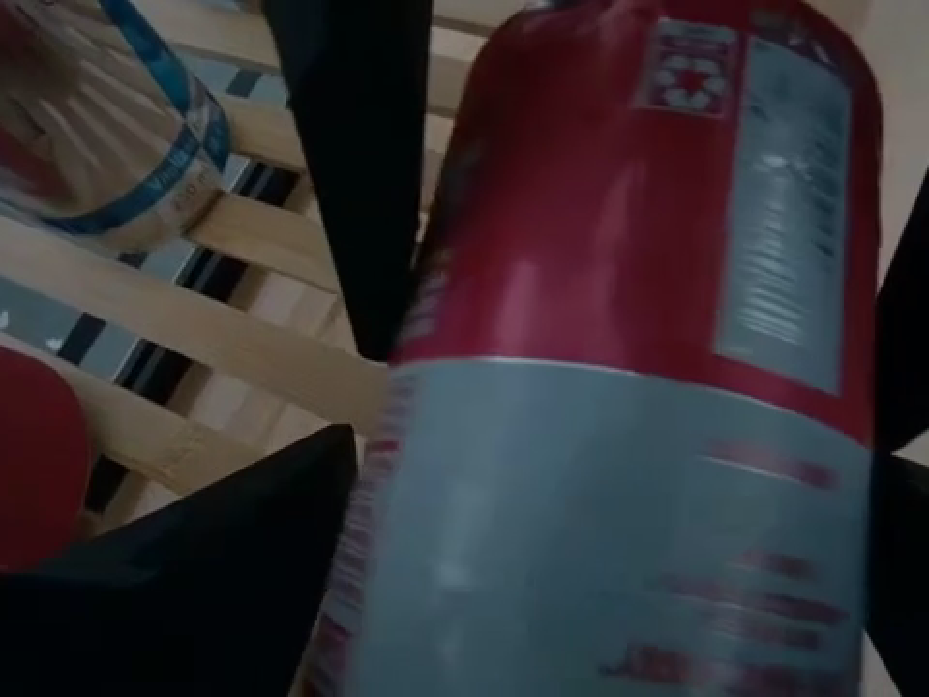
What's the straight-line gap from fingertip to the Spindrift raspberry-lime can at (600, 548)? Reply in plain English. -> Distance from the claw tips to the Spindrift raspberry-lime can at (600, 548) is estimated at 5.4 centimeters.
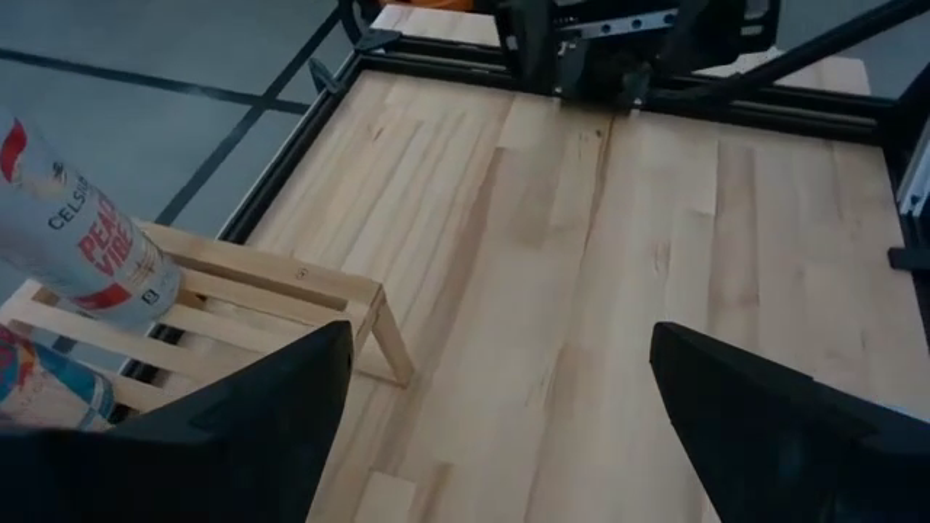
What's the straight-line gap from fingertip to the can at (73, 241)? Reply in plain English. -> Distance from the claw tips to the can at (73, 241) is estimated at 25.7 centimeters.
